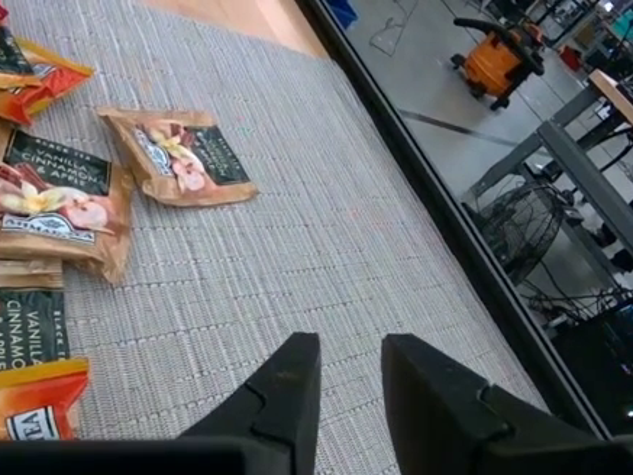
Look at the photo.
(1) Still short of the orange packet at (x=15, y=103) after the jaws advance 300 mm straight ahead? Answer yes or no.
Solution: no
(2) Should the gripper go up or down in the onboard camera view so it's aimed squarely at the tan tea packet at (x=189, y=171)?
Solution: To point right at the tan tea packet at (x=189, y=171), the image-frame shift for the gripper is up.
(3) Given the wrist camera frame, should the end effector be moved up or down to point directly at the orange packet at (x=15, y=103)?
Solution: In my own camera frame, to point at the orange packet at (x=15, y=103) I have to go up.
